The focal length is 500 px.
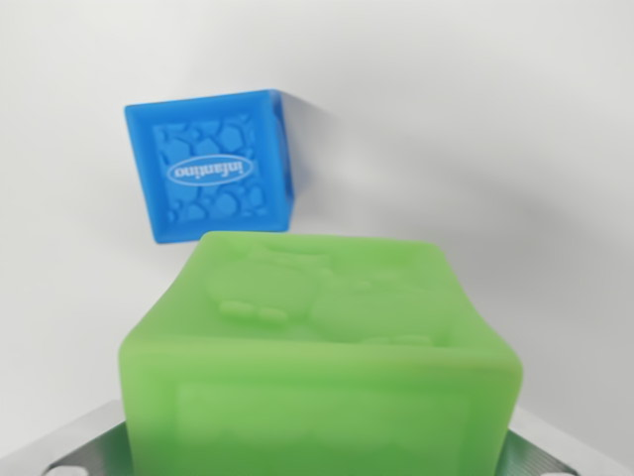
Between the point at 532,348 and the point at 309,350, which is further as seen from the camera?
the point at 532,348

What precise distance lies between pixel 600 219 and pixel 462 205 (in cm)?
6.7

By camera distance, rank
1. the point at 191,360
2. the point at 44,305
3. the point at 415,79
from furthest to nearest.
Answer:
the point at 44,305 > the point at 415,79 > the point at 191,360

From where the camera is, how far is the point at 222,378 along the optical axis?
7.2 cm

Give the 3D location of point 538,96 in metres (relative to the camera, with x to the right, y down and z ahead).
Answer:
(0.096, -0.065, 0.228)

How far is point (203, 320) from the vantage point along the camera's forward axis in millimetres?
76

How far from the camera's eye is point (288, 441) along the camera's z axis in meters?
0.076

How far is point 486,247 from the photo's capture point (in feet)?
0.816

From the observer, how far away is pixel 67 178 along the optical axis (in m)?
0.242

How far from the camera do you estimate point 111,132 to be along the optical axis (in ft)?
0.773

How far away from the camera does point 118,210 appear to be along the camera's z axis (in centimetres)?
24.6

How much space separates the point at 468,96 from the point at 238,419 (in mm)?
195

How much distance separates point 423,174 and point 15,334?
226 mm

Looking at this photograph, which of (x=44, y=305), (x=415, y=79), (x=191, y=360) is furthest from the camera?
(x=44, y=305)

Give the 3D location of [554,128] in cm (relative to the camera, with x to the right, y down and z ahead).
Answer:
(10.5, -5.1, 23.2)

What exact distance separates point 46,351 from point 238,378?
0.241 metres

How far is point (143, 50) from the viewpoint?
225 millimetres

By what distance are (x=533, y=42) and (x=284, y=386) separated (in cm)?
20.8

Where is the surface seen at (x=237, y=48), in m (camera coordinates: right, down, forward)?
(-0.039, -0.085, 0.225)

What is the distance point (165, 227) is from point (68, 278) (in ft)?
0.308

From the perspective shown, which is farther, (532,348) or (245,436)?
(532,348)

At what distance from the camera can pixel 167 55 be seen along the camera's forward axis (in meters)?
0.226

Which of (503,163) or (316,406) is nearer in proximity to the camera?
(316,406)
